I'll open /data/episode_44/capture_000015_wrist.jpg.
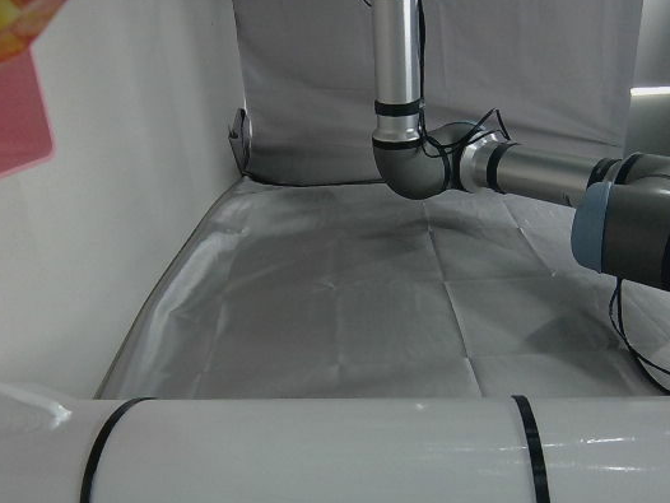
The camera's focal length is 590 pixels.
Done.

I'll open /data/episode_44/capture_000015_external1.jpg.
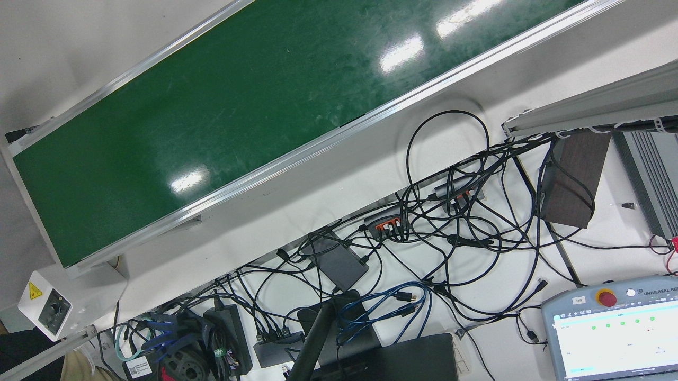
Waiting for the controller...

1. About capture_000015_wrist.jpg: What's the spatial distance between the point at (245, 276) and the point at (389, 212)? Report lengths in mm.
387 millimeters
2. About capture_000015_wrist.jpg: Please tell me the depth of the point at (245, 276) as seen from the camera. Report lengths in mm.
996 millimeters
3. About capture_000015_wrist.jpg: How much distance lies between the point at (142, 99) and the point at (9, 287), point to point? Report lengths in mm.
412 millimeters
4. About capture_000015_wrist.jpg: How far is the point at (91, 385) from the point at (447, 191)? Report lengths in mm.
877 millimeters
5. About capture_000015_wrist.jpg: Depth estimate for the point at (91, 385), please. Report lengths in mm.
713 millimeters
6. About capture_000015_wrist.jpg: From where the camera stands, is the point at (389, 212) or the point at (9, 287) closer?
the point at (9, 287)
